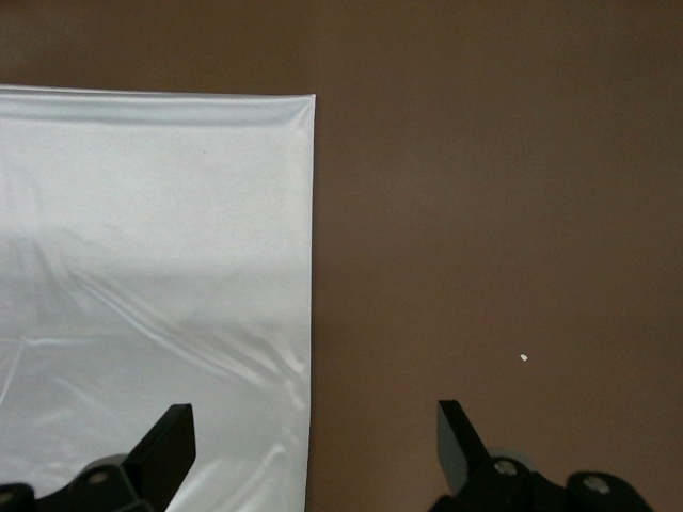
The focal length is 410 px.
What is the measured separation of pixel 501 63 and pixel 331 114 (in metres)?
0.245

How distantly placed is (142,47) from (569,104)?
0.600m

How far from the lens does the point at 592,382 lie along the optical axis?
0.610 metres

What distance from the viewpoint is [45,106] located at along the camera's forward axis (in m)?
0.573

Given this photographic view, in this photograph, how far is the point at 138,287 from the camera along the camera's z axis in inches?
23.46

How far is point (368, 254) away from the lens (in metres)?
0.596

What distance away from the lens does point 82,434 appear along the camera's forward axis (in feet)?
2.005

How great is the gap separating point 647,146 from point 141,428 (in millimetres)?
837

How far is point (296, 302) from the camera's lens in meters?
0.600

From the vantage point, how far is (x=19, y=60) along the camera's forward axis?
1.876 ft

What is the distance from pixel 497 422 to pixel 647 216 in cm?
37.1

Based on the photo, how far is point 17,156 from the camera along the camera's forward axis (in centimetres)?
58.2

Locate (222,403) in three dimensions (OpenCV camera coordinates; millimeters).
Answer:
(-180, 216, 608)

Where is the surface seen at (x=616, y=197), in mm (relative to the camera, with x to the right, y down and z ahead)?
(389, -85, 584)

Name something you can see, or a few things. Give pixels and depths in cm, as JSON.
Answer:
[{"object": "table", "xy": [479, 192], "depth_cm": 58.5}]
